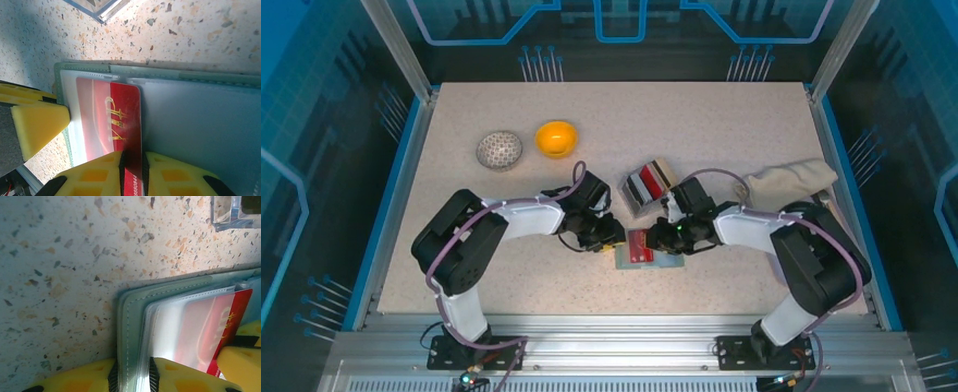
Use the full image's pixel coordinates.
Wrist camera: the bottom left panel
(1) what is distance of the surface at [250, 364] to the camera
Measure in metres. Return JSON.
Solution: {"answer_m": 0.10}
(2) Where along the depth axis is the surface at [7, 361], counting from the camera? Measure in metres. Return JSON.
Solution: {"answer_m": 0.06}
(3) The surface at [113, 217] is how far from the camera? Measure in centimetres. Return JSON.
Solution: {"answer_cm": 6}
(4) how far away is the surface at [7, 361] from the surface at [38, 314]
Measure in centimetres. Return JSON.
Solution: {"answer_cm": 2}
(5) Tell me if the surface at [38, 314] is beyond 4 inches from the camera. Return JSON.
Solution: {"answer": false}
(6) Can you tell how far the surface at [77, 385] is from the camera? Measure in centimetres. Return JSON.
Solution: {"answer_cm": 7}
